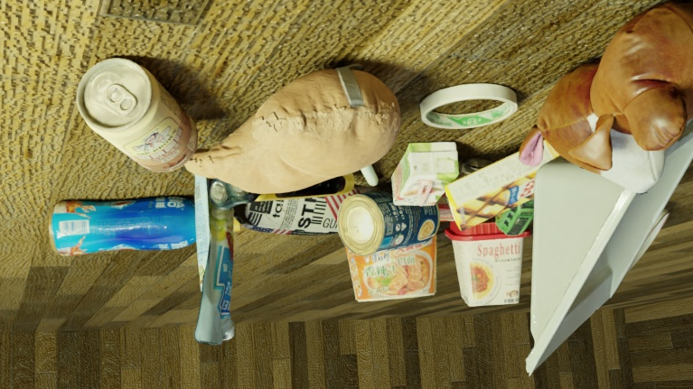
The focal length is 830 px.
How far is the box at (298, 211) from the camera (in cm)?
100.1
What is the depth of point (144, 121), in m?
0.61
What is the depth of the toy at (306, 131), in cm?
69.0
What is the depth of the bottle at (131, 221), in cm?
99.9
